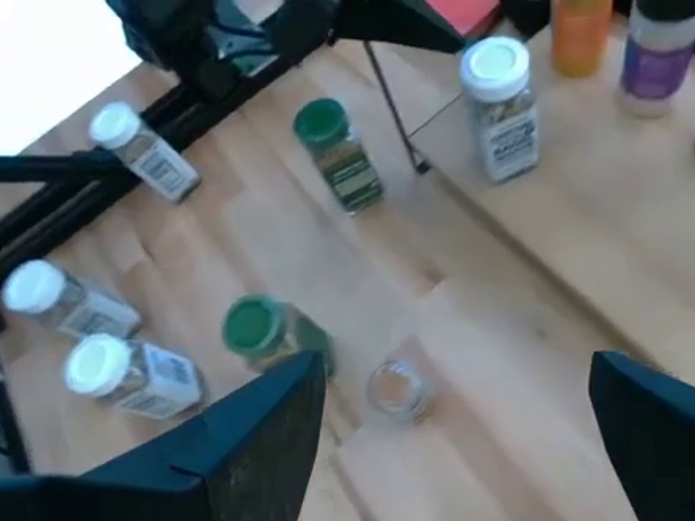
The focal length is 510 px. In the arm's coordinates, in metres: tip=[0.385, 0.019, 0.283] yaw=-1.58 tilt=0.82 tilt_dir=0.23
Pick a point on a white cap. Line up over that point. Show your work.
White cap: pixel (494, 71)
Going straight down, the gripper lands at: (527, 475)
Error right in the picture: about 0.009 m (measured in the arm's xy plane; from this camera angle, the point appears left of the landing spot)
Error up in the picture: about 0.231 m
Picture right, in the arm's axes = (cos(yaw), sin(yaw)) = (cos(-1.58), sin(-1.58)) = (-0.009, -1.000)
Picture up, in the arm's axes = (-sin(yaw), cos(yaw)) = (1.000, -0.009)
Move = error right * picture right + error up * picture up = 0.009 * (-0.009, -1.000) + 0.231 * (1.000, -0.009) = (0.231, -0.011) m
New position = tip + move = (0.385, 0.019) + (0.231, -0.011) = (0.616, 0.008) m
Distance to move = sqrt(0.231^2 + (-0.011)^2) = 0.231 m
Lined up already (within 0.02 m)? 0.231 >= 0.02, so no
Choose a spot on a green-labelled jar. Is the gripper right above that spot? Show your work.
Green-labelled jar: pixel (325, 132)
Going straight down, the gripper lands at: (527, 475)
Error right in the picture: about -0.127 m
Error up in the picture: about 0.248 m
Picture right, in the arm's axes = (cos(yaw), sin(yaw)) = (cos(-1.58), sin(-1.58)) = (-0.009, -1.000)
Picture up, in the arm's axes = (-sin(yaw), cos(yaw)) = (1.000, -0.009)
Move = error right * picture right + error up * picture up = -0.127 * (-0.009, -1.000) + 0.248 * (1.000, -0.009) = (0.249, 0.125) m
New position = tip + move = (0.385, 0.019) + (0.249, 0.125) = (0.634, 0.144) m
Distance to move = sqrt(0.249^2 + 0.125^2) = 0.279 m
Lined up (within 0.02 m)? 0.279 >= 0.02, so no
